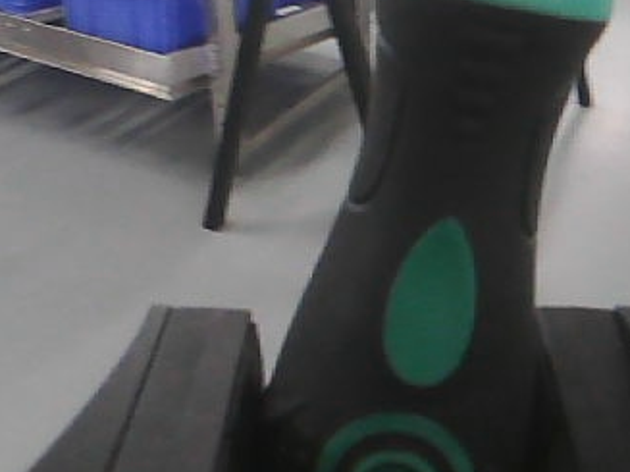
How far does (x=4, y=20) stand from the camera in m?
2.272

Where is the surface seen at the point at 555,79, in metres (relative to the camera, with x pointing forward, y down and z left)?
(0.097, -0.016, -0.025)

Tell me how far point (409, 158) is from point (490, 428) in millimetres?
29

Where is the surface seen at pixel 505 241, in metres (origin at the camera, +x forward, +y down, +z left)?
(0.100, 0.001, -0.020)

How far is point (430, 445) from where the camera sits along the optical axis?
0.101 meters

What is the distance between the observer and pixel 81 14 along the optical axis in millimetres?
2153

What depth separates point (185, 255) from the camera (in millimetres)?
2043

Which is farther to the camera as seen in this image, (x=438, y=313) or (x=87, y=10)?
(x=87, y=10)

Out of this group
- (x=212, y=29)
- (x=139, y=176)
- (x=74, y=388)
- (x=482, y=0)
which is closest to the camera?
(x=482, y=0)

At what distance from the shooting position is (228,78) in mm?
2151

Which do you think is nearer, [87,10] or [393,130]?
[393,130]

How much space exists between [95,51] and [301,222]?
59.8 cm

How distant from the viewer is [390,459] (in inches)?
3.98

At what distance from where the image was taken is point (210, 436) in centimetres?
9.0

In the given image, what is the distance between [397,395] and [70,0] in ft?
7.200

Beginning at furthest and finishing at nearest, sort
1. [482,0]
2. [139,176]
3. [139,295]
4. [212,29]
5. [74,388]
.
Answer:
1. [139,176]
2. [212,29]
3. [139,295]
4. [74,388]
5. [482,0]

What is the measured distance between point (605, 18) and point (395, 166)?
2.7cm

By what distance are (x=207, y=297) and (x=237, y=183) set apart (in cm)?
42.7

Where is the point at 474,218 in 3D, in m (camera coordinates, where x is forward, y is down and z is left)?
(0.100, -0.002, -0.017)

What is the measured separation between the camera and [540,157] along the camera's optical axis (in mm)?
103

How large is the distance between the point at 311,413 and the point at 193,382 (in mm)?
13

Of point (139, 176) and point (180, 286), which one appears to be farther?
point (139, 176)

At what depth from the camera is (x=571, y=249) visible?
2004mm
